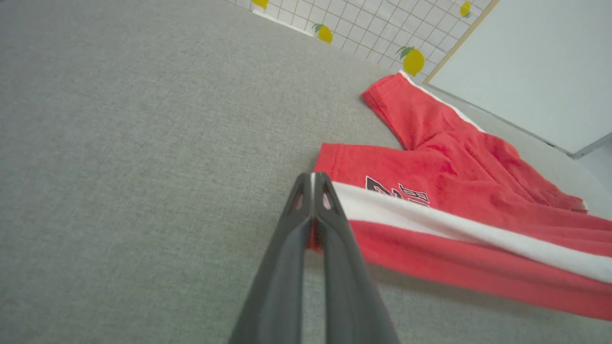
What's the distance from my viewpoint to the shorts near (454, 190)?
22.1 cm from the camera.
The tiled lemon-print wall near (382, 34) is how far from the camera?
Close to 77.1 cm.
Report the depth value at the spot at pixel (510, 16).
81.2 cm from the camera.
Distance of the spot at pixel (512, 53) relative to the tiled lemon-print wall near (382, 34)?
That's roughly 60.3 cm.
Quick one: depth of the spot at pixel (58, 317)?
That's 10.9 cm.
